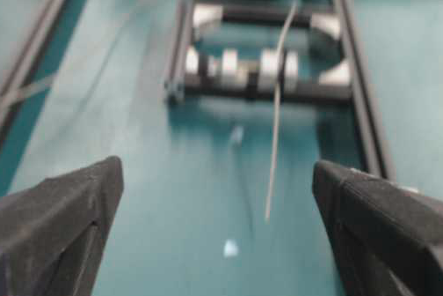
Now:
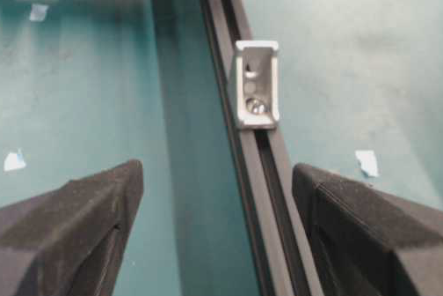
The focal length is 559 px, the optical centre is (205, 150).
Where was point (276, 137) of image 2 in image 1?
hidden
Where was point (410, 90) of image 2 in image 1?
out of view
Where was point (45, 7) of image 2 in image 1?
[241, 130]
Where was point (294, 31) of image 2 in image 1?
[424, 157]
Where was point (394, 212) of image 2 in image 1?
on the gripper
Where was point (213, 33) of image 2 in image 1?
[364, 167]
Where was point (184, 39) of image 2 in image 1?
[339, 160]
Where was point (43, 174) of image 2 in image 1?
[247, 261]
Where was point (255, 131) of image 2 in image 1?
hidden
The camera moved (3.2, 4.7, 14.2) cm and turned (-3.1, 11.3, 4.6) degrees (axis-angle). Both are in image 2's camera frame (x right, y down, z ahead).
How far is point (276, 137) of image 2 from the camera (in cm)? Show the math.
Same point in image 1: hidden, so can't triangulate
Depth ~ 25.0 cm
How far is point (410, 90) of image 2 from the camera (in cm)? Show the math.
Same point in image 1: out of view, so can't triangulate
Depth ~ 35.0 cm
